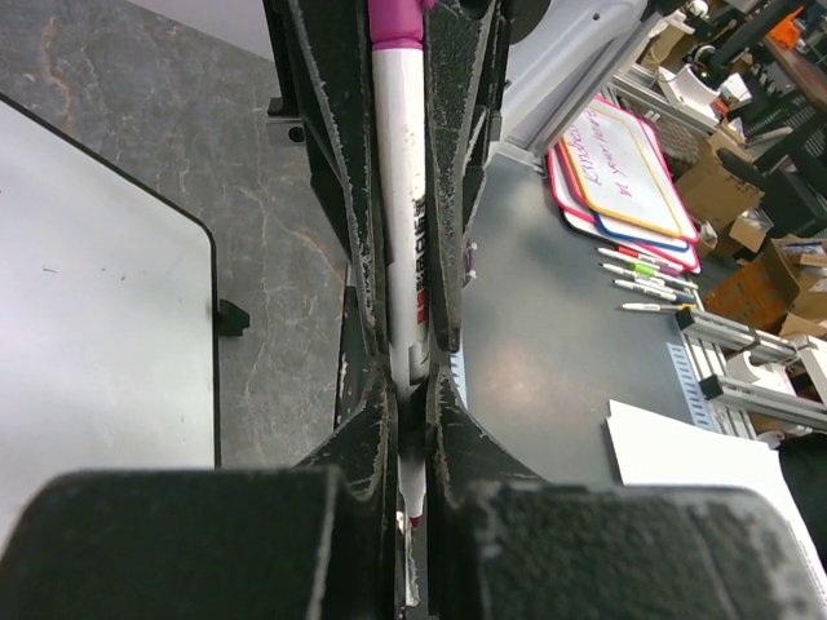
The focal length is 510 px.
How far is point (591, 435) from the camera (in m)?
0.550
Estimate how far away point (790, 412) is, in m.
0.728
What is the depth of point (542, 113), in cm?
75.6
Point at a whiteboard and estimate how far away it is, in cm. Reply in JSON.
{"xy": [107, 270], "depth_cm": 32.2}
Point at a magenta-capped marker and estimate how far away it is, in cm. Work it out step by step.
Pixel: (401, 25)
Endpoints: (370, 25), (423, 25)
Size in the image = 423 - 370 = 53 px
True size ≈ 1.2 cm
Depth = focal length × true size / size in the image = 510 × 1.2 / 53 = 11.5 cm
